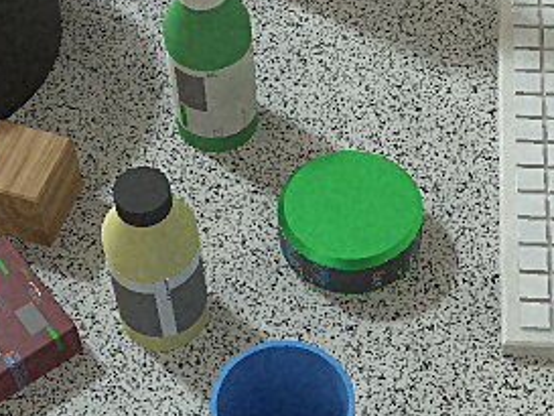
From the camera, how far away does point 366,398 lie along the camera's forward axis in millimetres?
820

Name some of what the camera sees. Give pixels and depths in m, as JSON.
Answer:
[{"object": "cube", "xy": [23, 183], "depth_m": 0.855}]

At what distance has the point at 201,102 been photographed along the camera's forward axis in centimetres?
88.6

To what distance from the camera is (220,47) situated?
850 mm

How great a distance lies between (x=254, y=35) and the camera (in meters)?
0.982
